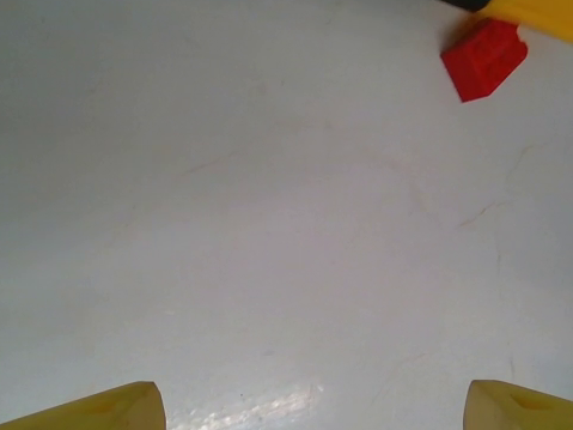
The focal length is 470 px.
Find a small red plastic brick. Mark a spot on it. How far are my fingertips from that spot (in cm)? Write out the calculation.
Where the fingertips would meet: at (313, 405), depth ≈ 9.4 cm
Small red plastic brick: at (485, 60), depth ≈ 26.4 cm
Forward = object depth - fingertip depth = 26.4 - 9.4 = 17.0 cm
Right of the fingertips ≈ 10.0 cm
Down from the fingertips ≈ -13.1 cm
Total distance = √(forward² + right² + down²) = √(17.0² + 10.0² + (-13.1)²) = 23.7 cm
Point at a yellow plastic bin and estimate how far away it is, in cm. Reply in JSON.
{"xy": [558, 4], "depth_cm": 26.5}
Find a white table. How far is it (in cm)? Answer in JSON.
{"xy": [221, 207], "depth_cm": 20.1}
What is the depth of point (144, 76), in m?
0.18
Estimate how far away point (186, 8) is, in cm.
19.2
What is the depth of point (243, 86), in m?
0.21
